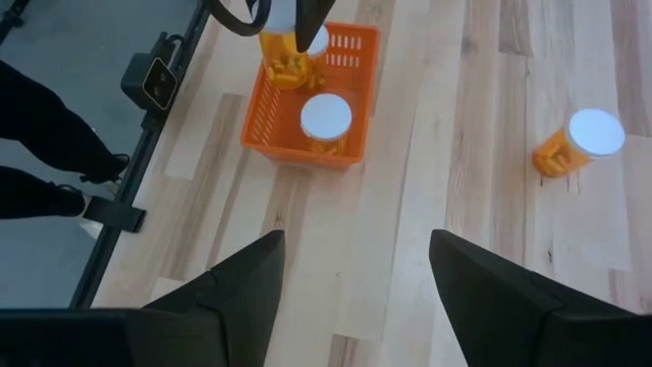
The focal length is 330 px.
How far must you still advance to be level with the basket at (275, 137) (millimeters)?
260
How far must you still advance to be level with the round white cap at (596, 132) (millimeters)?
185
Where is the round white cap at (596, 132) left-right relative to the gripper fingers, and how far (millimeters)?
right: 222
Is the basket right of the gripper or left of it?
left
